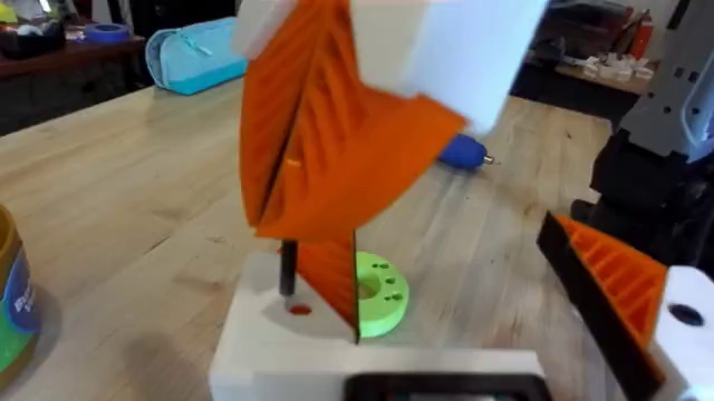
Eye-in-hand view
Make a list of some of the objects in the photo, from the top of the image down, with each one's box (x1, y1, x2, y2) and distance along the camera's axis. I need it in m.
1. light blue pencil case: [145, 18, 248, 95]; 0.694 m
2. blue tape roll: [84, 23, 131, 43]; 1.373 m
3. blue screwdriver: [438, 134, 495, 172]; 0.558 m
4. lime green ring: [356, 252, 409, 338]; 0.337 m

